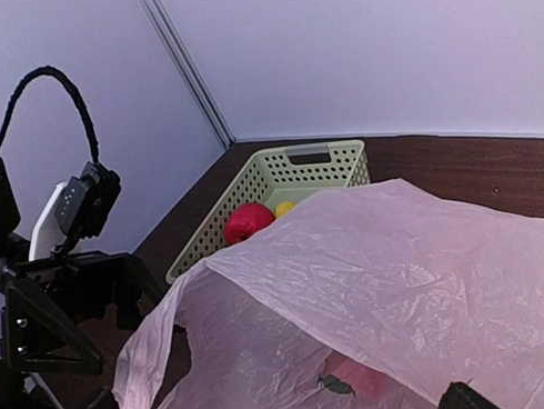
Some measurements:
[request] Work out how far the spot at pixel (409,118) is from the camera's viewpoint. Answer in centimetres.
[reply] 67.2 centimetres
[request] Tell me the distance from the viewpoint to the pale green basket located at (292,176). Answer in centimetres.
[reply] 65.5 centimetres
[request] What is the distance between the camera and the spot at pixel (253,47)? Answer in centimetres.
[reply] 75.7 centimetres
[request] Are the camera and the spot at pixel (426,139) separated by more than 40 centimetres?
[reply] yes
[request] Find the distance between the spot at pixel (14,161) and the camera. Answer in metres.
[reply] 0.593 metres
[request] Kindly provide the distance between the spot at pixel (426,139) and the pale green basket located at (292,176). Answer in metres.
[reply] 0.252 metres
